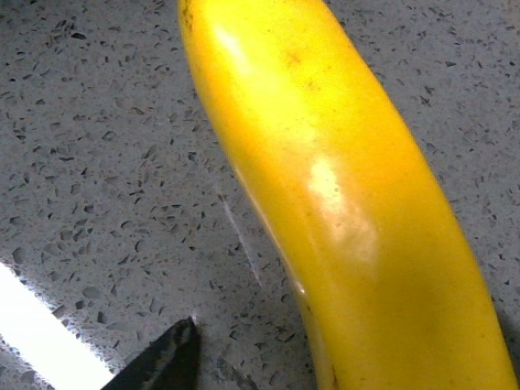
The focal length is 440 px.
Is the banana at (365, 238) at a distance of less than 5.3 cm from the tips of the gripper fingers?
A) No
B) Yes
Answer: B
